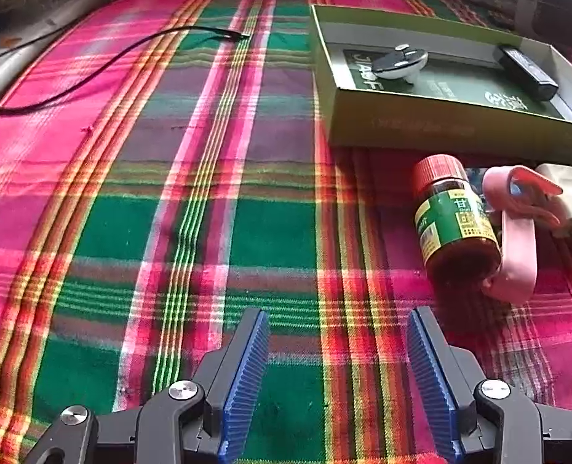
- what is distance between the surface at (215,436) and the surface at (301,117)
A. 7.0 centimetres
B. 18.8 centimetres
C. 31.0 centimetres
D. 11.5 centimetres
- B
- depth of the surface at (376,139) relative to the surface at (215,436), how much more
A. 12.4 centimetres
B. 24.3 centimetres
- A
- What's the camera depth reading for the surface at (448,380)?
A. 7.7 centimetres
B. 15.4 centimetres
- A
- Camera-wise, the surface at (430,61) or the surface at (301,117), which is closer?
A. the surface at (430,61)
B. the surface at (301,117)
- B
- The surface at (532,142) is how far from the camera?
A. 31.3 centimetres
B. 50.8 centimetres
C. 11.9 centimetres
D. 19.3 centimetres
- D
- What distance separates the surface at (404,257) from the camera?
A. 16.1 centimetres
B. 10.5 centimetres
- A
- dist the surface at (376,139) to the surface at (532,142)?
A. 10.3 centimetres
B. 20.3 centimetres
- A
